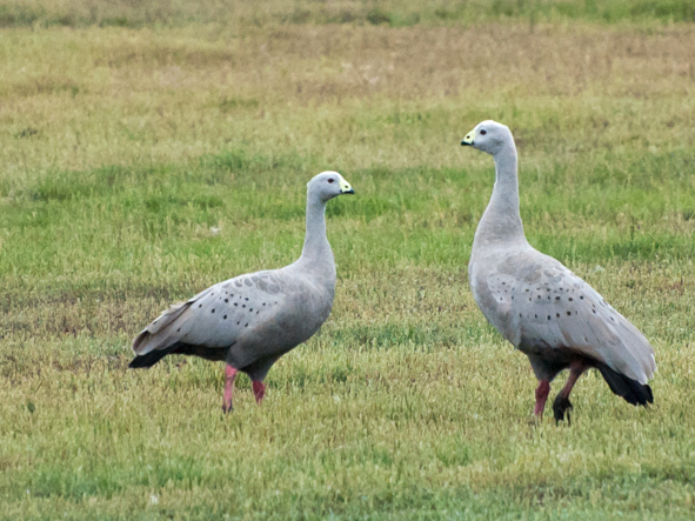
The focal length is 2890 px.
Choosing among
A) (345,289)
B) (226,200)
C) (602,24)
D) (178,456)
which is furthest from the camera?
(602,24)

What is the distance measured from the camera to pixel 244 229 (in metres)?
29.3

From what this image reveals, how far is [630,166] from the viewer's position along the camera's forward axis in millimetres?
33955

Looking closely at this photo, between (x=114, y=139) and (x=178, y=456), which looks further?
(x=114, y=139)

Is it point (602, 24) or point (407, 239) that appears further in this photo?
point (602, 24)

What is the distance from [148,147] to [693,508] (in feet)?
72.3

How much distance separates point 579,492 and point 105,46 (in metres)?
34.8

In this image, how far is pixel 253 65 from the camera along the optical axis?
154 feet

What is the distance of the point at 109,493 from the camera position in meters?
15.4

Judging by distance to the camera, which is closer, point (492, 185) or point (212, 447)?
point (212, 447)

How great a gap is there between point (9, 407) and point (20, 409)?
0.07 metres

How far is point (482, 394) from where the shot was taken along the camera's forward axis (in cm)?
1903

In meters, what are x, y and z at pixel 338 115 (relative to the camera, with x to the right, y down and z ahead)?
(-0.13, -1.97, 39.36)

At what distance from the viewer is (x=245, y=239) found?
1118 inches

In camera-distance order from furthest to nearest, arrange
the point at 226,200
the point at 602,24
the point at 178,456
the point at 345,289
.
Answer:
the point at 602,24, the point at 226,200, the point at 345,289, the point at 178,456

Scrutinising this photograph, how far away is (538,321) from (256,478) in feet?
8.39

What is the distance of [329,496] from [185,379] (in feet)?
18.3

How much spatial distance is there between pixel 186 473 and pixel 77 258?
1175cm

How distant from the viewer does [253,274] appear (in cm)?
1840

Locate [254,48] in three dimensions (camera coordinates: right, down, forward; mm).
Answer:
(-1598, -3641, 49829)

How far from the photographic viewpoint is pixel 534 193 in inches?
1264

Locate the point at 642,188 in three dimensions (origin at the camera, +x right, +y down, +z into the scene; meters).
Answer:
(3.32, -0.81, 32.52)

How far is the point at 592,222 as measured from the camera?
2959 cm
